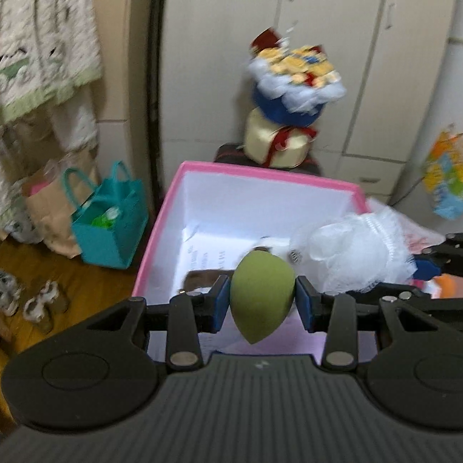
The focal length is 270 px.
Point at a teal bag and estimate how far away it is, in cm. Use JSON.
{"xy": [111, 246], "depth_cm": 73.9}
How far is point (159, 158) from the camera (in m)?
0.951
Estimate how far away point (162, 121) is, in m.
0.836
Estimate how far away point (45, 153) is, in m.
0.874
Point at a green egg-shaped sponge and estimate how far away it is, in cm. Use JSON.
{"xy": [261, 291], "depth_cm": 13.9}
